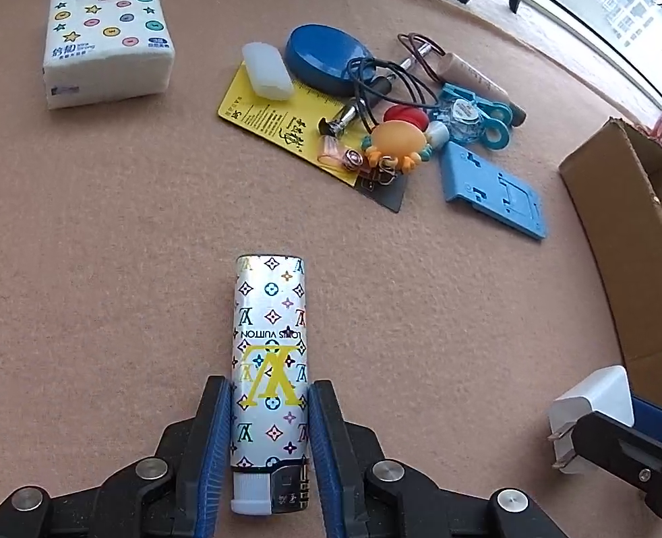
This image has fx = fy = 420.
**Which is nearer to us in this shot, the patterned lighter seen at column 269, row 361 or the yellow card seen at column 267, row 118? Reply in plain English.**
Between the yellow card seen at column 267, row 118 and the patterned lighter seen at column 269, row 361, the nearer to the camera turns out to be the patterned lighter.

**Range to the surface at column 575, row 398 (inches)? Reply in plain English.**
Along the camera's viewing axis, the surface at column 575, row 398 is 6.2 inches out.

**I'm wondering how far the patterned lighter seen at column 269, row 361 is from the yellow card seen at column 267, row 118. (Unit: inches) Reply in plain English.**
Measured point to point, the yellow card seen at column 267, row 118 and the patterned lighter seen at column 269, row 361 are 4.6 inches apart.

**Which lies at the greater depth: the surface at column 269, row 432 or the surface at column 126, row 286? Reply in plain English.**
Between the surface at column 269, row 432 and the surface at column 126, row 286, the object deeper in the scene is the surface at column 126, row 286.

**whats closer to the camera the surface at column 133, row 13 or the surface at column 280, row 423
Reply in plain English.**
Weighing the surface at column 133, row 13 against the surface at column 280, row 423 for camera distance, the nearer is the surface at column 280, row 423.

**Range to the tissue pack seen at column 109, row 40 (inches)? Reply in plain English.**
The tissue pack seen at column 109, row 40 appears at a camera distance of 5.3 inches.

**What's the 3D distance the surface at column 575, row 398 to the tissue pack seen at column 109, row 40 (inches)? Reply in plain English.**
Going straight from the surface at column 575, row 398 to the tissue pack seen at column 109, row 40 covers 9.9 inches.

